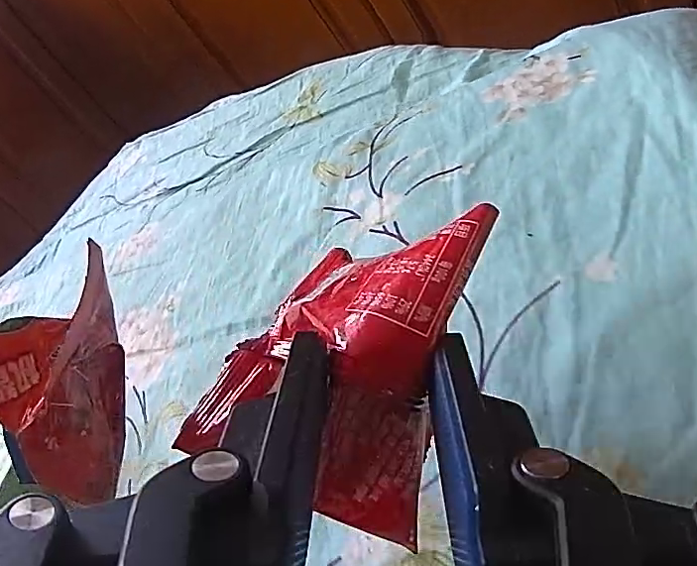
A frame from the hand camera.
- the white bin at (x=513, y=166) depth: white bin not visible
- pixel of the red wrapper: (x=370, y=365)
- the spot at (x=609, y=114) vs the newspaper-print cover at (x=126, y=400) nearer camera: not in frame
